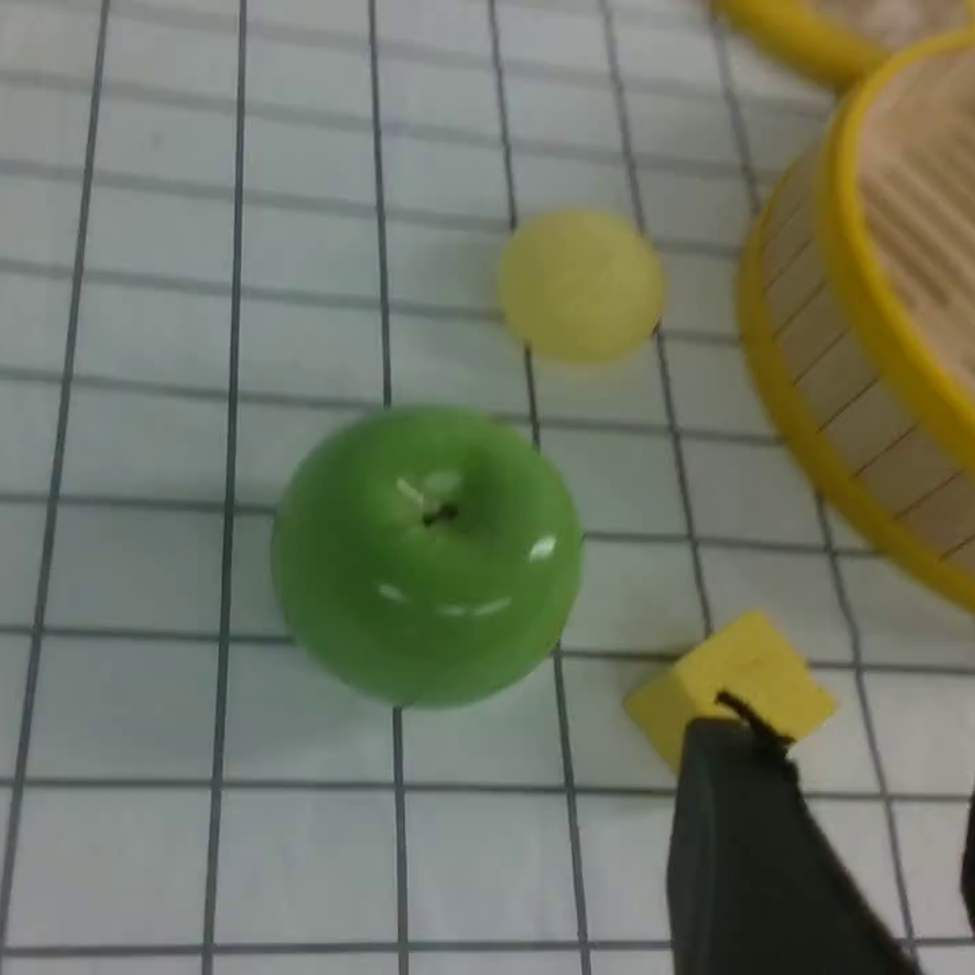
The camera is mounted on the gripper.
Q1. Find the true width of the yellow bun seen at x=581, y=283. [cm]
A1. 5.3 cm

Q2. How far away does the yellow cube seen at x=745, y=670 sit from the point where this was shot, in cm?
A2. 32.5 cm

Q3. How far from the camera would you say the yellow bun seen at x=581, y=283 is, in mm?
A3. 380 mm

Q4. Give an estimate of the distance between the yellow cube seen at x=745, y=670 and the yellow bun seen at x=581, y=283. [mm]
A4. 130 mm

